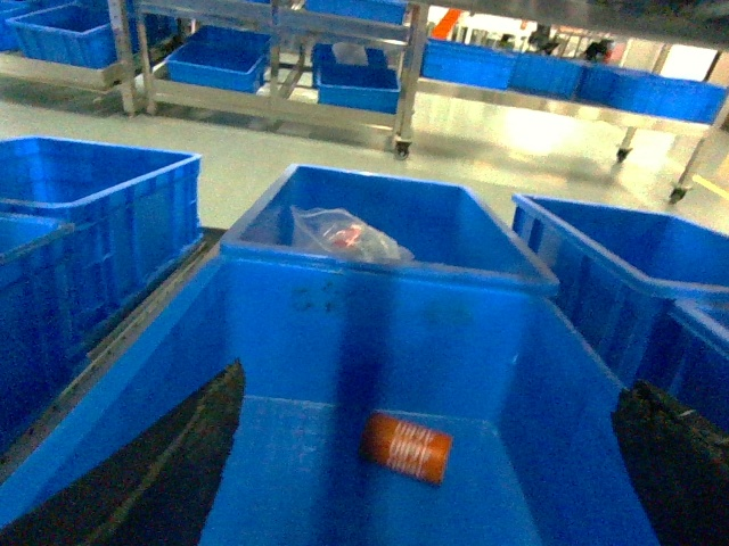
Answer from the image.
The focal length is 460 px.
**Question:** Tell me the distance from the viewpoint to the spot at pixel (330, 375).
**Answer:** Approx. 47 centimetres

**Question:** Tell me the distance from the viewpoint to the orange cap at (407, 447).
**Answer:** Approx. 41 centimetres

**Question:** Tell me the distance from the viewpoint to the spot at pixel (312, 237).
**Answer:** Approx. 60 centimetres

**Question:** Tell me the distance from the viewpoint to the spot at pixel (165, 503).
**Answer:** Approx. 7 centimetres

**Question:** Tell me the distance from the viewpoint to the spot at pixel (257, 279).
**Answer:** Approx. 43 centimetres

